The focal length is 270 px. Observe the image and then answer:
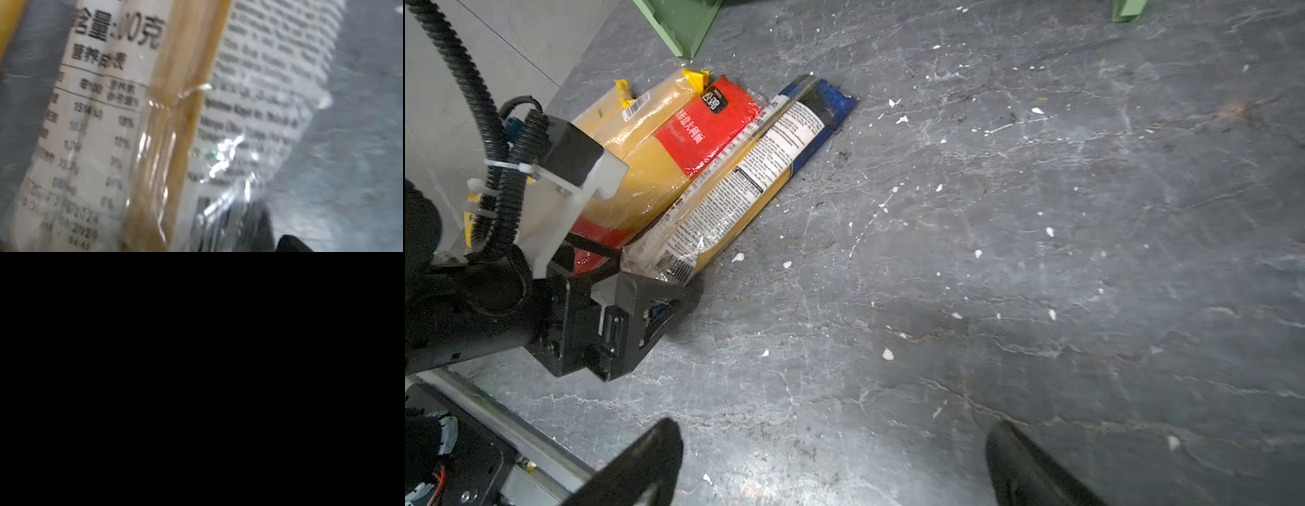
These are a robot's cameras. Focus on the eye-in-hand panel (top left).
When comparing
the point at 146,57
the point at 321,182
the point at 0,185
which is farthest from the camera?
the point at 321,182

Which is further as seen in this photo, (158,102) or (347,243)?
(347,243)

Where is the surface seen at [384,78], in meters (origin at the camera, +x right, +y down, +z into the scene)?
(0.066, -0.017, 0.118)

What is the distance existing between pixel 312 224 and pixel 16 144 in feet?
0.376

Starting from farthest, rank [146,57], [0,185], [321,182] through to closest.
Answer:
1. [321,182]
2. [0,185]
3. [146,57]

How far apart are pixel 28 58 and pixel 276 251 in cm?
11.5

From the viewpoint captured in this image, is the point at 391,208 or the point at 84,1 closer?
the point at 84,1

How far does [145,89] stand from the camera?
70 mm

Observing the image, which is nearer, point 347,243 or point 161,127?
point 161,127

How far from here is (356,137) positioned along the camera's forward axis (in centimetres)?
11.7

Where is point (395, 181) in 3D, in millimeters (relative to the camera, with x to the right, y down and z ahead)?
(69, 18, 121)

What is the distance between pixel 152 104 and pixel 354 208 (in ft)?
0.291

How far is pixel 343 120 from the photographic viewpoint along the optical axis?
0.381ft

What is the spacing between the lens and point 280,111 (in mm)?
78

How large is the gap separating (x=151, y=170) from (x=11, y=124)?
0.212ft

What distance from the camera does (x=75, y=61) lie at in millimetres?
71

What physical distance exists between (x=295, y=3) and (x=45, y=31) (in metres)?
0.086

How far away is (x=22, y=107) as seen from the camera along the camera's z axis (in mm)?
93

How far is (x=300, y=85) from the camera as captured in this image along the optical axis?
0.261 feet

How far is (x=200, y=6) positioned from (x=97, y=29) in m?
0.029

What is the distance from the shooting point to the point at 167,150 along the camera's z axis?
0.231 ft

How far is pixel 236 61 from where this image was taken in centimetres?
7.2

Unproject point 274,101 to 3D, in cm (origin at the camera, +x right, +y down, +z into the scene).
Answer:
(1.8, -0.6, 7.7)
